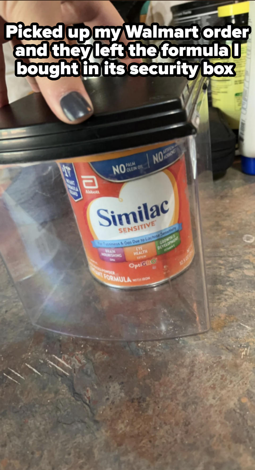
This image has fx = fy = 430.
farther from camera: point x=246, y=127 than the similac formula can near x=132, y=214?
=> yes
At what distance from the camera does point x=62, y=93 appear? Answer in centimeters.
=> Point x=62, y=93 sits about 25.7cm away.
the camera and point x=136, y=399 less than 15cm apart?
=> no
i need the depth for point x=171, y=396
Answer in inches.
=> Around 11.9in.
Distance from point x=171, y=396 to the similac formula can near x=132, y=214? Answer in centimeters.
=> About 14.0cm apart.
